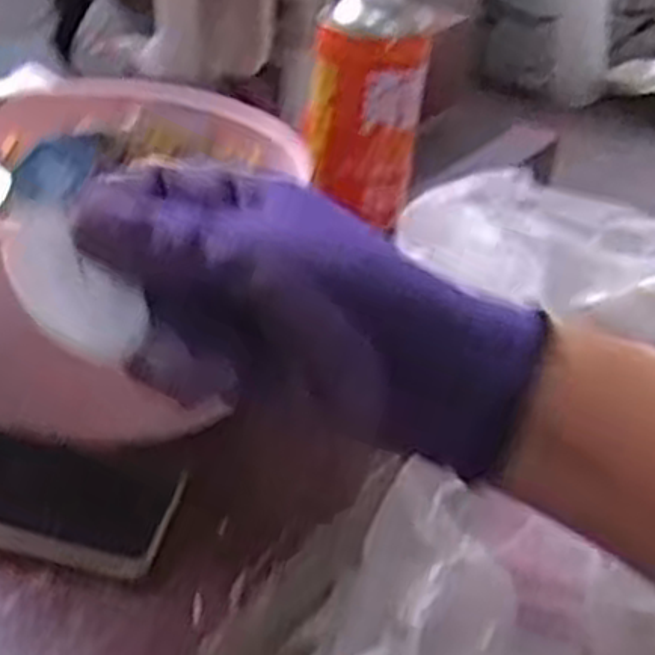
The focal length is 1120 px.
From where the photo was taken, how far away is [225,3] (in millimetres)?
1103

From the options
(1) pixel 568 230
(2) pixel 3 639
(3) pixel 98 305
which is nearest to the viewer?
(3) pixel 98 305

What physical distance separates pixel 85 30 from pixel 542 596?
2059mm

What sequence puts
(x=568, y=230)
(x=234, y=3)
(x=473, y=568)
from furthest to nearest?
(x=568, y=230) > (x=234, y=3) > (x=473, y=568)

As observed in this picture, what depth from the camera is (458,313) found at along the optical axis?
360 mm

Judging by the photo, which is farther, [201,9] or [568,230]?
[568,230]

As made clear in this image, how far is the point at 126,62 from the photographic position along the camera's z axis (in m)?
2.325

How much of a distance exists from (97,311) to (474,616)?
30.3cm

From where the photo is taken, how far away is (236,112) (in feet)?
2.251

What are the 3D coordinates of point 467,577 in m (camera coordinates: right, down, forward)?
(0.065, 0.118, 0.554)

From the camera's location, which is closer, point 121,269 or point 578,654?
point 121,269

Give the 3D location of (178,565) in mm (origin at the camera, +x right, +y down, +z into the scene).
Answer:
(-71, 112, 530)

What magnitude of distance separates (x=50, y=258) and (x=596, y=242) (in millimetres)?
1301

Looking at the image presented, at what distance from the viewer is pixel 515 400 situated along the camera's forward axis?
367 mm

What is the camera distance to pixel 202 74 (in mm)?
1187

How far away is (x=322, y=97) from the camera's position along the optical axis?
66.1cm

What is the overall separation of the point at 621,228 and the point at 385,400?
126.8cm

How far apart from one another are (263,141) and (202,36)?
1.711 feet

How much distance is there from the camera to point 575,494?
1.228ft

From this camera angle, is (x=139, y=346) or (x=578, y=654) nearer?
(x=139, y=346)

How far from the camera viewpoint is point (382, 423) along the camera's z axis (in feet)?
1.237

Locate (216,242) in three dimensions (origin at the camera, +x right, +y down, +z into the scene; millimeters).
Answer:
(-34, -26, 344)

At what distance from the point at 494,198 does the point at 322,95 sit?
91.7cm
